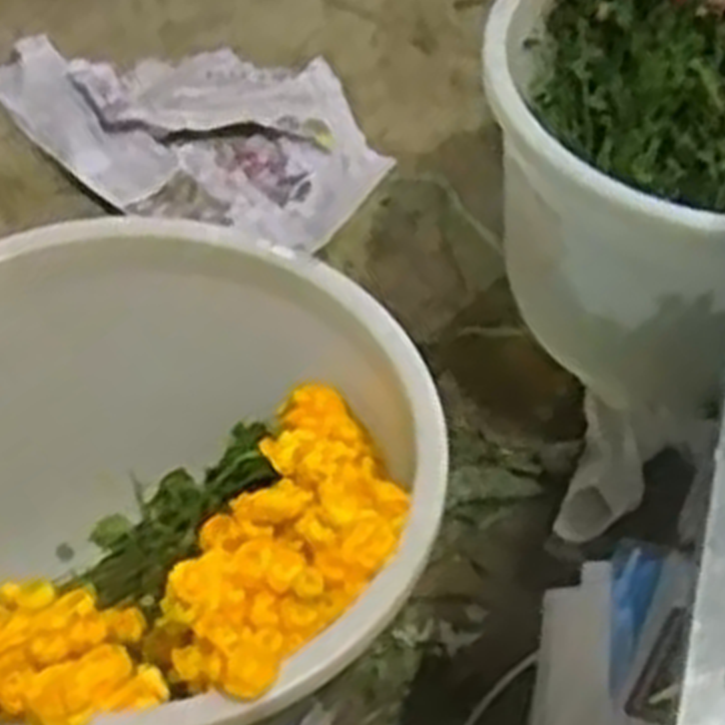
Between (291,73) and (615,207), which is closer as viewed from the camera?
(615,207)

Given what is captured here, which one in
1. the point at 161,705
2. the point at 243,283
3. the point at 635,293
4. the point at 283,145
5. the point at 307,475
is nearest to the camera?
the point at 161,705

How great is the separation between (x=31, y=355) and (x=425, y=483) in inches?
18.47

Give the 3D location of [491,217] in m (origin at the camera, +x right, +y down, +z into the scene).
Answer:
(0.197, -0.221, 2.124)

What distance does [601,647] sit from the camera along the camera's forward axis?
1.287 m

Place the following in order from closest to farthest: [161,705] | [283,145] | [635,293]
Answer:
[161,705] → [635,293] → [283,145]

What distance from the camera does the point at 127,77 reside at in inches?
90.86

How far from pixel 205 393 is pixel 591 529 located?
49.1 cm

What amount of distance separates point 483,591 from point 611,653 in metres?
0.422

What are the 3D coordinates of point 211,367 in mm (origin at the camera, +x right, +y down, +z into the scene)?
(-164, 6, 1516)

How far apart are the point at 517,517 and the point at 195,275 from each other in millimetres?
559

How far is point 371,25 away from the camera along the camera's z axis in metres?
2.433

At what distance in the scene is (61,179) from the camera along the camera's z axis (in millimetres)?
2243

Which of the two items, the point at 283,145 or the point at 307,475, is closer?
the point at 307,475

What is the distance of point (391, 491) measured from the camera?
122.7 centimetres

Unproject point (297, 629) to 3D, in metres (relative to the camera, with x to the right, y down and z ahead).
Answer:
(-0.054, 0.219, 1.127)

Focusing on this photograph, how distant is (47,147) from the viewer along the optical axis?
2254 millimetres

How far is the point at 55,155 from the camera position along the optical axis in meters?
2.238

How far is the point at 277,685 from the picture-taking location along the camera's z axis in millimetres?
1095

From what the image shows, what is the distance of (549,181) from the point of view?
65.34 inches

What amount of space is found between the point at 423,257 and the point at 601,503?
593mm

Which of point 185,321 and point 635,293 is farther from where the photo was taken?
point 635,293

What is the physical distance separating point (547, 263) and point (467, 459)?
0.908ft
